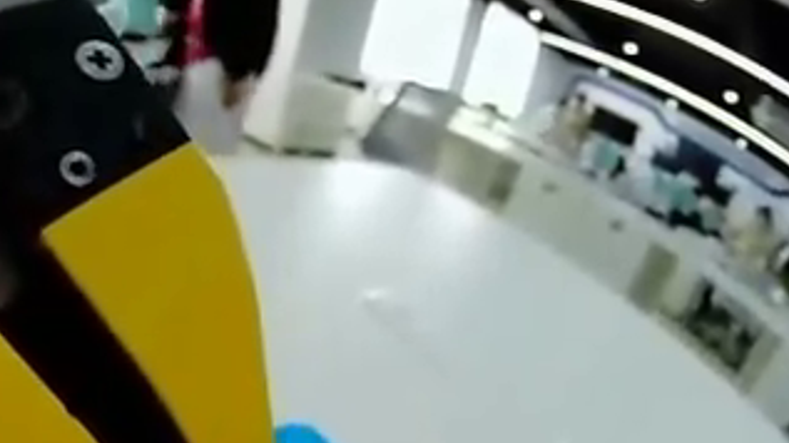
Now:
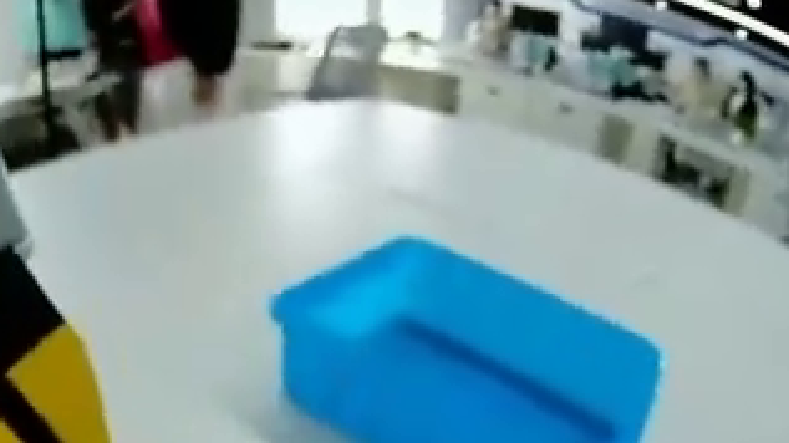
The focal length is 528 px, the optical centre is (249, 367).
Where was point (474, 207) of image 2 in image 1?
[459, 352]
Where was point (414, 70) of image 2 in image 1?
[480, 146]
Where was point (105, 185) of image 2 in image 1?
hidden
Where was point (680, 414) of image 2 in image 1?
out of view
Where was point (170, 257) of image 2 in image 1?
hidden
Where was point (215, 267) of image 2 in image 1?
hidden
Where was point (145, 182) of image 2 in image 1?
hidden
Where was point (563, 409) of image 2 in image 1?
out of view
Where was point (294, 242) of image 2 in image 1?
hidden
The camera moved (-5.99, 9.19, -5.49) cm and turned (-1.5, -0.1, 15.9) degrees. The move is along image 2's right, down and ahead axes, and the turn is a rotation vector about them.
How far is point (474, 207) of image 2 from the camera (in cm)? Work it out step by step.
Match in image 1: (459, 352)
Lens distortion: too large to triangulate
Estimated depth ≈ 50.3 cm
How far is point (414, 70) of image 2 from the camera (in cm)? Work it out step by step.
Match in image 1: (480, 146)
Lens distortion: too large to triangulate
Estimated depth ≈ 267.5 cm
